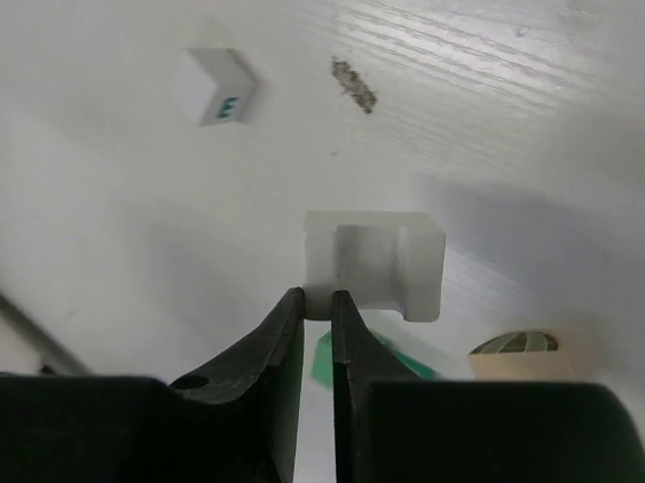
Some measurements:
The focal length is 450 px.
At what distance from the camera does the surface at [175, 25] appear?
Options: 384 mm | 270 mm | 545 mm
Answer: 270 mm
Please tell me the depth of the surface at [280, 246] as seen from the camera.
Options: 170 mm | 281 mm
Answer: 281 mm
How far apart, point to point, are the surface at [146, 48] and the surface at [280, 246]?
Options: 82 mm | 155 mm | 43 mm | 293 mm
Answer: 155 mm
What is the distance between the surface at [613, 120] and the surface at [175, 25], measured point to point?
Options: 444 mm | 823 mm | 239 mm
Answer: 239 mm
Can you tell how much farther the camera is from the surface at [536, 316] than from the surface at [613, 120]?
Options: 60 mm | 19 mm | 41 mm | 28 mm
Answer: 41 mm
